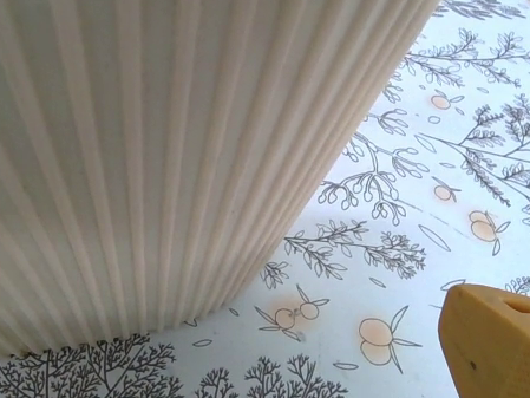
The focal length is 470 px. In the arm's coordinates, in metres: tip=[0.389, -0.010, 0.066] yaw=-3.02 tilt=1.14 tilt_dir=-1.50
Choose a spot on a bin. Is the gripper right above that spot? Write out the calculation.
Bin: at (126, 91)
Where the gripper would land: (193, 382)
Offset right in the picture ≈ -0.017 m
Offset up in the picture ≈ 0.012 m
Picture right, in the arm's axes = (cos(yaw), sin(yaw)) = (cos(-3.02), sin(-3.02)) = (-0.993, -0.121)
Picture up, in the arm's axes = (-sin(yaw), cos(yaw)) = (0.121, -0.993)
Move = offset right × picture right + offset up × picture up = -0.017 × (-0.993, -0.121) + 0.012 × (0.121, -0.993) = (0.018, -0.010) m
Goal = tip + move = (0.389, -0.010) + (0.018, -0.010) = (0.407, -0.020) m
Distance to move = √(0.018² + (-0.010)²) = 0.021 m
Lined up (within 0.02 m)? 0.021 ≥ 0.02, so no
